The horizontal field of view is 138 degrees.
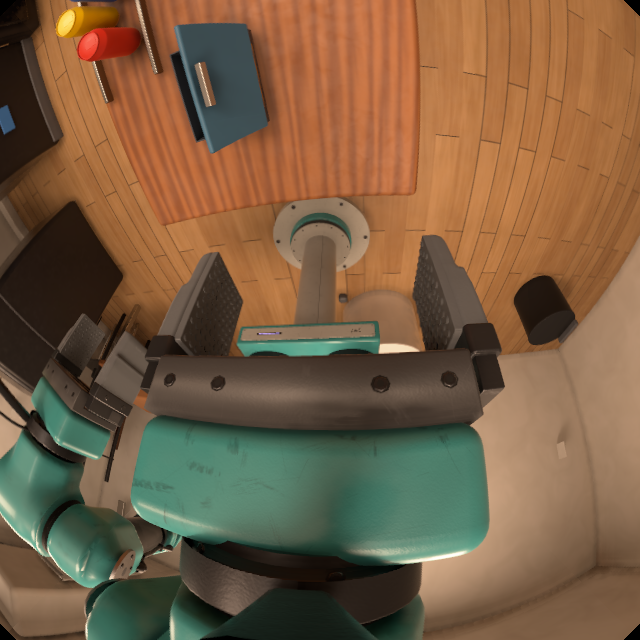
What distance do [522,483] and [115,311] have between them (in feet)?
14.014

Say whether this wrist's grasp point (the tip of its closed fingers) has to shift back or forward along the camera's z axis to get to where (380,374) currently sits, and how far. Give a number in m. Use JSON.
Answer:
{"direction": "back", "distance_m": 0.065}

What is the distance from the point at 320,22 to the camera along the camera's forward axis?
22.1 centimetres

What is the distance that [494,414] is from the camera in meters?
2.084

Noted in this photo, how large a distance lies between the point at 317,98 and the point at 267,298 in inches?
64.71

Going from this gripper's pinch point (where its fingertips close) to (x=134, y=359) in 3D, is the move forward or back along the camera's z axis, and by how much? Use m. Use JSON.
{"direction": "forward", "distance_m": 0.054}

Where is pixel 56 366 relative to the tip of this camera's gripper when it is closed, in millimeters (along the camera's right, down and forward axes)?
(-247, 68, 30)

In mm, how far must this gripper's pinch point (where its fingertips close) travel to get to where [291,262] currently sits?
1496

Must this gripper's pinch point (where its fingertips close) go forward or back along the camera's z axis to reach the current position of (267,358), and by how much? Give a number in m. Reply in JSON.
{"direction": "back", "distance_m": 0.058}

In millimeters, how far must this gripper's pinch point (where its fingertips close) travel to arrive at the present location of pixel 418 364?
78

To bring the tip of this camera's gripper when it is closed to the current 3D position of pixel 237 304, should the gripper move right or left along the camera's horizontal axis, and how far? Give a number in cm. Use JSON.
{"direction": "left", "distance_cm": 4.5}

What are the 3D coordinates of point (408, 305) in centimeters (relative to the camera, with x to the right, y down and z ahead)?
(61.6, -10.1, 178.0)

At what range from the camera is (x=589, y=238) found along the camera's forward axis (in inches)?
45.79

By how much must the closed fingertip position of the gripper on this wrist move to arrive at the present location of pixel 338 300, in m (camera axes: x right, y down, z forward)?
(0.132, -0.116, 1.773)

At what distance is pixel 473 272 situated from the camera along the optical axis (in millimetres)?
1592

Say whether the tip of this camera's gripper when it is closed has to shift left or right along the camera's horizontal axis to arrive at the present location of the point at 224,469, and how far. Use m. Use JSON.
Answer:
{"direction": "left", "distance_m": 0.023}

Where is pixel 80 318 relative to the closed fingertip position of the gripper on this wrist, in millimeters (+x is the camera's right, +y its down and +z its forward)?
(-258, 23, 76)

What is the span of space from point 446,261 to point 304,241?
1310 millimetres

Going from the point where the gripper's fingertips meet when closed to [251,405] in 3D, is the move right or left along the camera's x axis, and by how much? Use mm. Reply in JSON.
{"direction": "left", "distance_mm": 18}

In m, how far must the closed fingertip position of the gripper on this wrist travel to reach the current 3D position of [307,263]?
1.091
